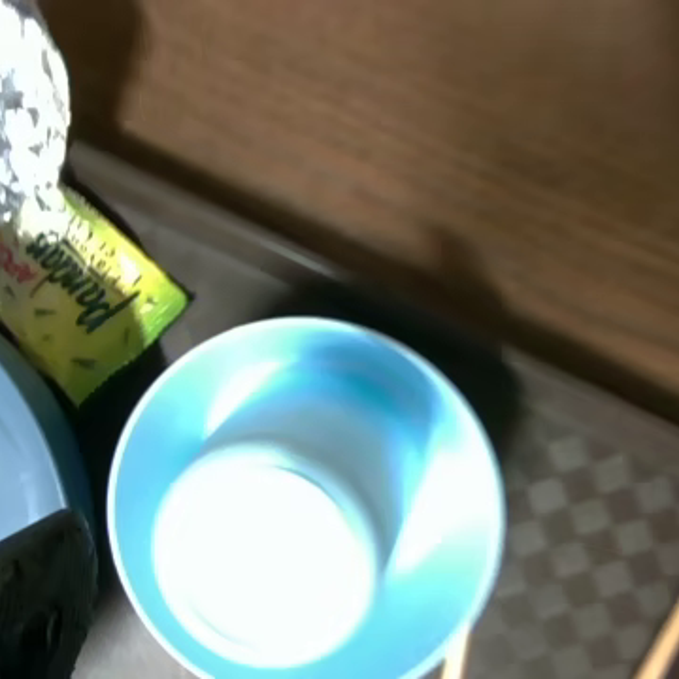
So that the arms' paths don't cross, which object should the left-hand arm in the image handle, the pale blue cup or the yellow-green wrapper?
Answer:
the yellow-green wrapper
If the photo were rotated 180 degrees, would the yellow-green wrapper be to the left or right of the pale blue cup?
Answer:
right
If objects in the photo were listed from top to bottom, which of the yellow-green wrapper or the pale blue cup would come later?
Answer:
the pale blue cup
